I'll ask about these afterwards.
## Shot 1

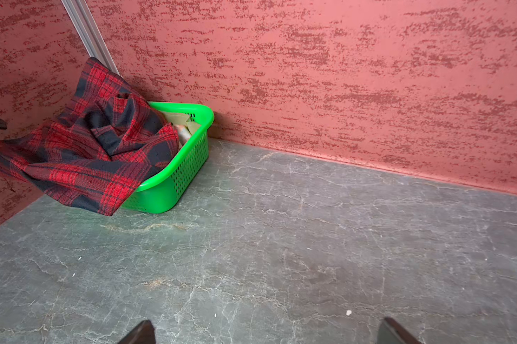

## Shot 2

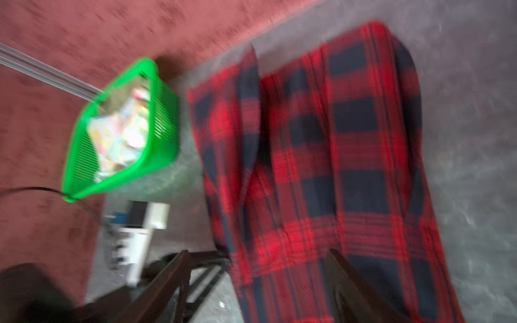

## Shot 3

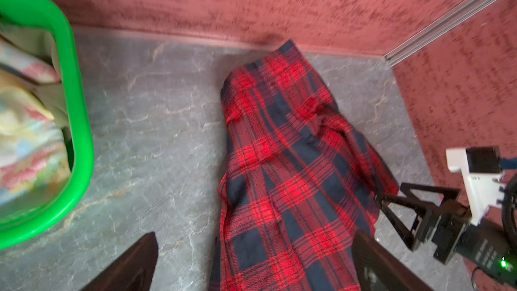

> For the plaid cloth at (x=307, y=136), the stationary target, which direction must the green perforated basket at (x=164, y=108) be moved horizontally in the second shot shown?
Right
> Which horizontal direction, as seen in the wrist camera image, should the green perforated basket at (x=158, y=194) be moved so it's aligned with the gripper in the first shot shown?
Right
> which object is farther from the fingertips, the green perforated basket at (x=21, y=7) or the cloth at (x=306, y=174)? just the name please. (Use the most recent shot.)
The green perforated basket
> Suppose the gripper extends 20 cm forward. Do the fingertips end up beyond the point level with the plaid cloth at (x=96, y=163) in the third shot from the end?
No
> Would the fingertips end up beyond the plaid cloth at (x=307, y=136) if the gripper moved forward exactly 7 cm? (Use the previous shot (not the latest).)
No
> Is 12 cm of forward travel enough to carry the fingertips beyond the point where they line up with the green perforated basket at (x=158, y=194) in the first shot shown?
No
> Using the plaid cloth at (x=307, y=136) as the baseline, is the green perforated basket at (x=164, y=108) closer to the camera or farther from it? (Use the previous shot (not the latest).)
Farther
